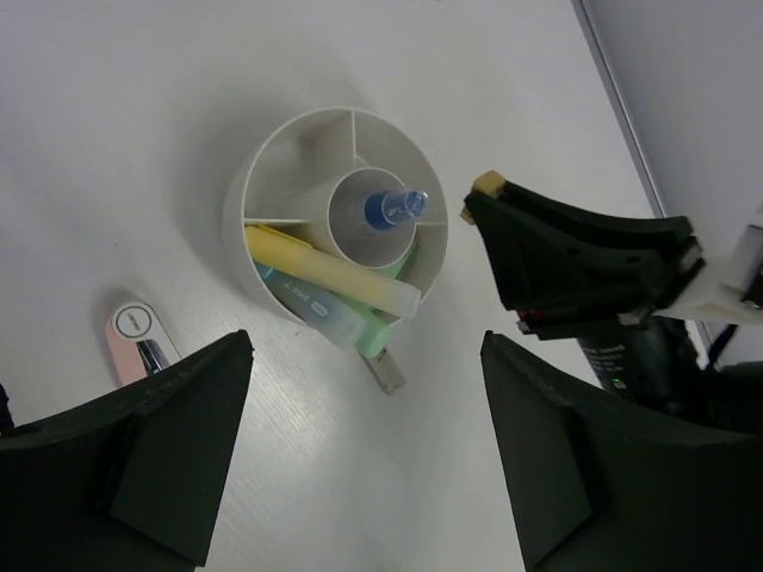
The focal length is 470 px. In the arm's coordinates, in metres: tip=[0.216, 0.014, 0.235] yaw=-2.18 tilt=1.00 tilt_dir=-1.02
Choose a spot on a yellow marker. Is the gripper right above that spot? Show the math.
Yellow marker: pixel (274, 249)
Where the gripper would land: (207, 315)
Gap right in the image ~ 0.018 m
Gap up in the image ~ 0.042 m
Image right, in the arm's axes = (cos(yaw), sin(yaw)) = (cos(-2.18), sin(-2.18)) = (-0.572, -0.820)
Image up, in the arm's axes = (-sin(yaw), cos(yaw)) = (0.820, -0.572)
Move = gap right * image right + gap up * image up = 0.018 * (-0.572, -0.820) + 0.042 * (0.820, -0.572) = (0.024, -0.039) m
New position = tip + move = (0.216, 0.014) + (0.024, -0.039) = (0.240, -0.025) m
Length of the move = sqrt(0.024**2 + (-0.039)**2) = 0.046 m
Lined up (within 0.02 m)? 0.046 >= 0.02, so no
